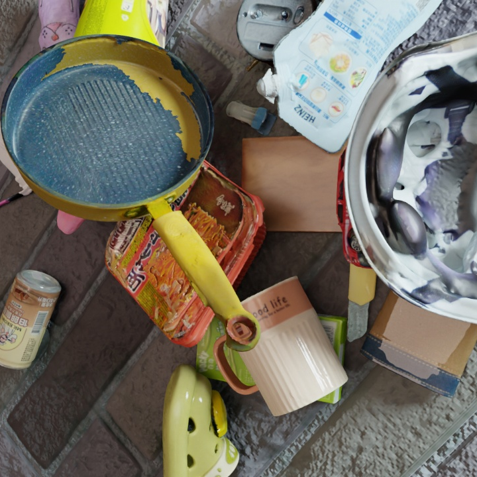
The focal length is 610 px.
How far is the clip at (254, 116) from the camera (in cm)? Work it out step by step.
Edge pixels: (229, 102), (272, 126)
Actual size ~ 5.3 cm
Size in pixels = sqrt((272 - 229)**2 + (126 - 102)**2) = 49 px
Distance from the camera = focal length * actual size / size in pixels = 610 * 5.3 / 49 = 66.0 cm
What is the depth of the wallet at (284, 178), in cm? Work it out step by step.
Edge pixels: (241, 184), (337, 184)
Actual size ~ 9.9 cm
Size in pixels = 337 - 241 = 96 px
Distance from the camera = focal length * actual size / size in pixels = 610 * 9.9 / 96 = 62.9 cm
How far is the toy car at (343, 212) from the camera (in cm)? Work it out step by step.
Edge pixels: (341, 154), (366, 268)
Actual size ~ 10.9 cm
Size in pixels = sqrt((366 - 341)**2 + (268 - 154)**2) = 117 px
Distance from the camera = focal length * actual size / size in pixels = 610 * 10.9 / 117 = 56.8 cm
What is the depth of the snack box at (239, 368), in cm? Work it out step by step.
Edge pixels: (196, 348), (344, 360)
Actual size ~ 15.5 cm
Size in pixels = sqrt((344 - 196)**2 + (360 - 348)**2) = 148 px
Distance from the camera = focal length * actual size / size in pixels = 610 * 15.5 / 148 = 63.9 cm
